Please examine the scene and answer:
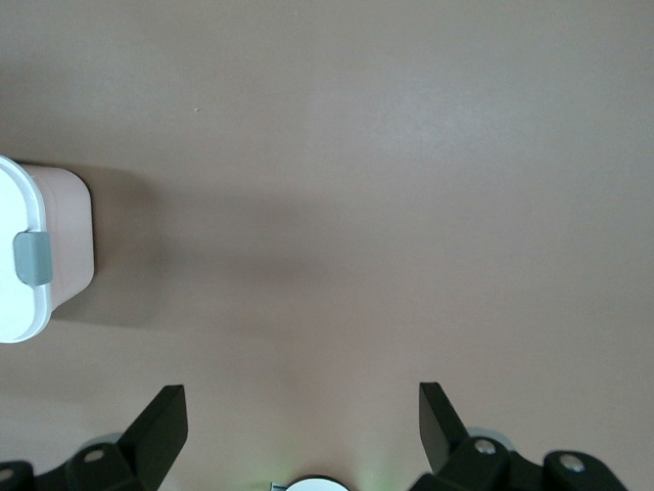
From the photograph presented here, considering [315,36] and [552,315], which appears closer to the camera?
[315,36]

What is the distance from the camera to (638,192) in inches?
21.49

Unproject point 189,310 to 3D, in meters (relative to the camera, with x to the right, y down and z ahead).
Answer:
(-0.224, 0.101, 0.632)

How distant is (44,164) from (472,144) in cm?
62.9

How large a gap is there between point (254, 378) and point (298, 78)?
1.543 feet

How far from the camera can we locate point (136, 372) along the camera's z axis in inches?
26.20

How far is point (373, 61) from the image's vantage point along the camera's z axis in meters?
0.529

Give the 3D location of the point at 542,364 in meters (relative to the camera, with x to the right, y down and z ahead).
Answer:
(0.332, 0.184, 0.614)

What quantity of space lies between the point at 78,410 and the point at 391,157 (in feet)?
2.259

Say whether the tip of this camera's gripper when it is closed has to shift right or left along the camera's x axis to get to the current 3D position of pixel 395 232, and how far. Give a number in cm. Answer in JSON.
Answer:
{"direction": "right", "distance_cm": 10.8}

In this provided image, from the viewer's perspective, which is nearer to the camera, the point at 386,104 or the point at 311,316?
the point at 386,104

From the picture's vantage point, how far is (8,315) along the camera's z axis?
1.589 ft

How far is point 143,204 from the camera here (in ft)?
1.955

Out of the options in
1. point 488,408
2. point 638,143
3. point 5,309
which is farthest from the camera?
point 488,408

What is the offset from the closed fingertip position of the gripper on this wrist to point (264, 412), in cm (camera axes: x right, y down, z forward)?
(-10.0, 22.1, 50.3)

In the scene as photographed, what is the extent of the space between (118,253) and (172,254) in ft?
0.289

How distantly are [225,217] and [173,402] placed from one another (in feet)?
1.566

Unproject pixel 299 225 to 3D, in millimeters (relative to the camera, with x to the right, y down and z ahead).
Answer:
(-44, -32, 588)

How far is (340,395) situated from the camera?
0.650m

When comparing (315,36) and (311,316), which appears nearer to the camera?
(315,36)

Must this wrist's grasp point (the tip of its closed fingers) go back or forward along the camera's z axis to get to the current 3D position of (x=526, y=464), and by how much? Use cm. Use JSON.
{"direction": "back", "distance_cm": 5.9}

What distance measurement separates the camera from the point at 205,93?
1.815ft

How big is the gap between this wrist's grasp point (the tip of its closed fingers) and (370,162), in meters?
0.441

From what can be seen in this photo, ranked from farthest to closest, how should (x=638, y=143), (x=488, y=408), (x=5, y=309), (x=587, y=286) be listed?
(x=488, y=408), (x=587, y=286), (x=638, y=143), (x=5, y=309)

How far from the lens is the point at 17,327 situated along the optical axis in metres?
0.489

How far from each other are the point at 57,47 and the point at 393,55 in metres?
0.470

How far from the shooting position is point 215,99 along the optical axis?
55.4 centimetres
